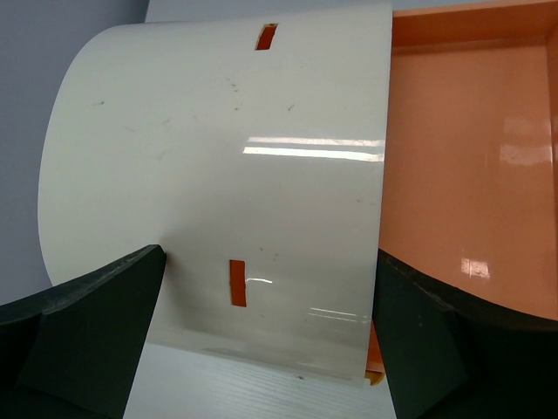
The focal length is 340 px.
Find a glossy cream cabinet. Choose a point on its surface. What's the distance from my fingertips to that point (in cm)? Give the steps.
Where the fingertips would meet: at (262, 253), depth ≈ 14.9 cm
Glossy cream cabinet: at (173, 148), depth ≈ 14.2 cm
Ahead = object depth - fingertip depth = 14.2 - 14.9 = -0.7 cm
Right of the fingertips ≈ -3.7 cm
Down from the fingertips ≈ -4.5 cm
Total distance = √(ahead² + right² + down²) = √((-0.7)² + (-3.7)² + (-4.5)²) = 5.9 cm
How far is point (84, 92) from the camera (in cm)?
16.2
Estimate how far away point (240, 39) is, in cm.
15.5
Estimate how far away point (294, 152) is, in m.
0.130
